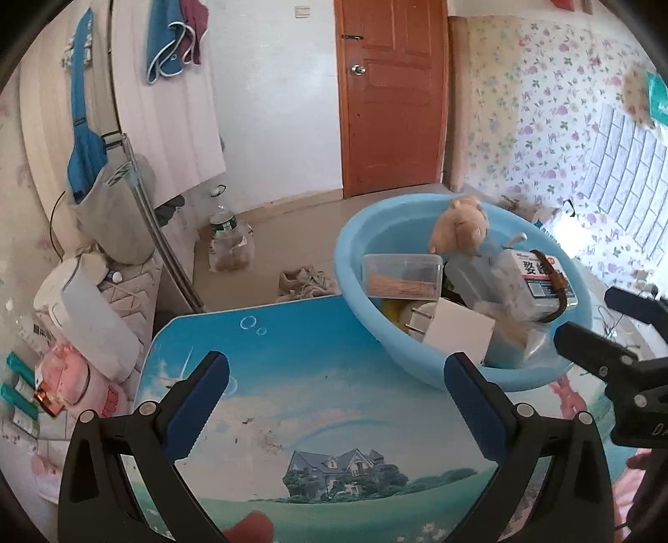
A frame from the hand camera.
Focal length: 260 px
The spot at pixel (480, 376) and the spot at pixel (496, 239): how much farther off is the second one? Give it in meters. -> Close to 0.19 m.
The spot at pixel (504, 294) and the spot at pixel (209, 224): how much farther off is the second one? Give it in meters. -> Close to 1.24 m.
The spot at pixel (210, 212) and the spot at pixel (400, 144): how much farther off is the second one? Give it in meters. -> Close to 0.21 m.
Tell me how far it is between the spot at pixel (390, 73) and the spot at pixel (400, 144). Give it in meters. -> That's roughly 0.53 m.
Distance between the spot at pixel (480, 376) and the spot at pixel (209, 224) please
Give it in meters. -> Best guess: 1.60 m.
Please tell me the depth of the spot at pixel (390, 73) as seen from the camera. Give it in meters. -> It's roughly 1.21 m from the lens.
